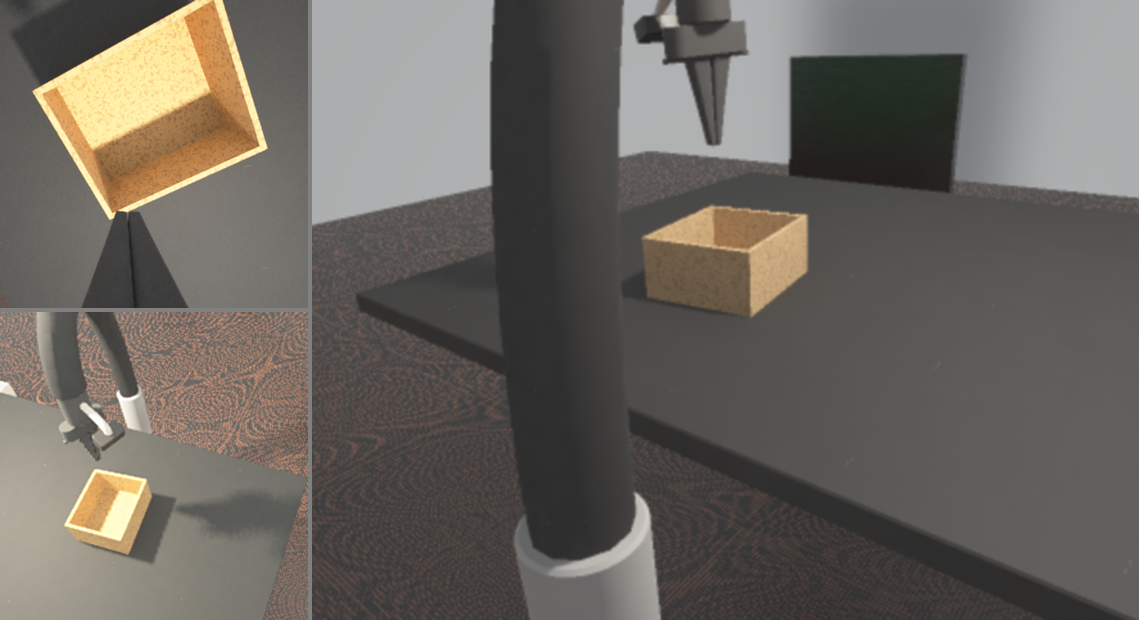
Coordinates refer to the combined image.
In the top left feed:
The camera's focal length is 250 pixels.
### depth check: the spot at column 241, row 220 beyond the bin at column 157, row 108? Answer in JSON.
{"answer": true}

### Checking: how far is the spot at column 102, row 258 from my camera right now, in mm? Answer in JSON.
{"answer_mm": 98}

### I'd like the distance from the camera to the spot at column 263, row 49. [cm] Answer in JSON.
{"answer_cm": 32.6}

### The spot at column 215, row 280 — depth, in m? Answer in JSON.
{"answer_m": 0.443}

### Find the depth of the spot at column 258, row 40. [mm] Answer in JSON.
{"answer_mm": 320}

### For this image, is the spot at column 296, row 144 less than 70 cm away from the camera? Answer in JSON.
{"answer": true}

